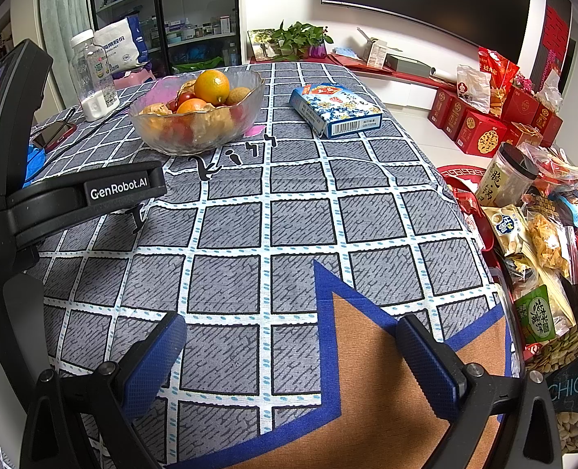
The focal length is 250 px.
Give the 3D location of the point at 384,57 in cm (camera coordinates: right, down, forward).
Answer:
(63.9, -119.6, 124.4)

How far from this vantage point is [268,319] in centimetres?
10.9

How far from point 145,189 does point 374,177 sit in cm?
14.6

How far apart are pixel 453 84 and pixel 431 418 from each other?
2.118m

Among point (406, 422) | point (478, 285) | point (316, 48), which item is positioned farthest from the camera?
point (316, 48)

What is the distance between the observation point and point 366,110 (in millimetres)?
199

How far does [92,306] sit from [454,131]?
181.9 cm

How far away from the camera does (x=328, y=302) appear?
0.113 metres

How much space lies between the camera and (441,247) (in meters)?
0.124

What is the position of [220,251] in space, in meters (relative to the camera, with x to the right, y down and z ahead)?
(-0.037, 0.009, 0.131)

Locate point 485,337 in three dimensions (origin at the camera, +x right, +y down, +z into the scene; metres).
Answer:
(0.102, 0.055, 0.089)

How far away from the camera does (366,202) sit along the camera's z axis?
0.151m

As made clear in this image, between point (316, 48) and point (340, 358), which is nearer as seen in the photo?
point (340, 358)

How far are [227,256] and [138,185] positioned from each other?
6.0cm

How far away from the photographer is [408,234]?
0.133 metres

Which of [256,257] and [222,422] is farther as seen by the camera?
[256,257]

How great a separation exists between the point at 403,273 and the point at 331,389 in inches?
2.73

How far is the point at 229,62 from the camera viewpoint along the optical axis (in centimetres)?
134.7

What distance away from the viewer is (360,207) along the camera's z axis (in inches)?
5.84

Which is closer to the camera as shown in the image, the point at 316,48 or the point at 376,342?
the point at 376,342

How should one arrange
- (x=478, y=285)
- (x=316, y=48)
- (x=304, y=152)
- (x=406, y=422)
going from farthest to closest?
(x=316, y=48) → (x=304, y=152) → (x=478, y=285) → (x=406, y=422)

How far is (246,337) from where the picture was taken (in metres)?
0.103

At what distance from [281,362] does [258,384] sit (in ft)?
0.046
